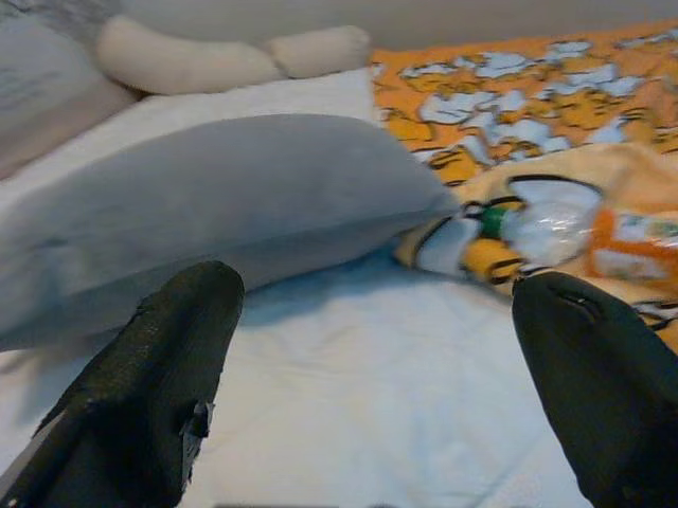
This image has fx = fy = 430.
Which is nearer to the camera, would you say: pixel <284, 237> or pixel <283, 277>?
Pixel <284, 237>

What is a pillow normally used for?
It is used to support the head while resting or sleeping.

From the viewpoint of this shot, is pixel <417, 360> under 20 cm away?
No

Tell me the distance from the viewpoint to the soft grey pillow seen at <213, 202>.
35.1 cm

depth from camera for pixel <536, 203>
40.3 cm

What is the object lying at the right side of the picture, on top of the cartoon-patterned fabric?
It is a clear plastic bottle with a green cap and an orange label.

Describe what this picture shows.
Two dark gripper fingers reach over a bed with a pale sheet, where there are pillows, orange cartoon-patterned fabric and a plastic bottle.

